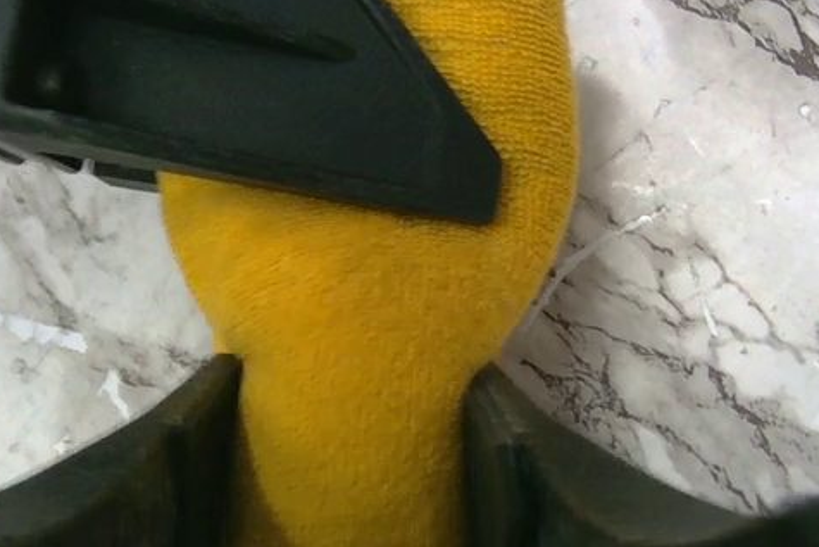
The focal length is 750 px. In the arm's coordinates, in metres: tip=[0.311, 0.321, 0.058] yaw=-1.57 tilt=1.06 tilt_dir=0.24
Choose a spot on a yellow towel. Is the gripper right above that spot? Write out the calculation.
Yellow towel: at (364, 304)
Going straight down, the gripper lands at: (349, 368)
Gap right in the picture ≈ 0.015 m
Gap up in the picture ≈ 0.010 m
Picture right, in the arm's axes = (cos(yaw), sin(yaw)) = (cos(-1.57), sin(-1.57)) = (0.001, -1.000)
Picture up, in the arm's axes = (-sin(yaw), cos(yaw)) = (1.000, 0.001)
Move = gap right × picture right + gap up × picture up = 0.015 × (0.001, -1.000) + 0.010 × (1.000, 0.001) = (0.010, -0.015) m
Goal = tip + move = (0.311, 0.321) + (0.010, -0.015) = (0.321, 0.306) m
Distance to move = √(0.010² + (-0.015)²) = 0.018 m
Lined up (within 0.02 m)? 0.018 < 0.02, so yes
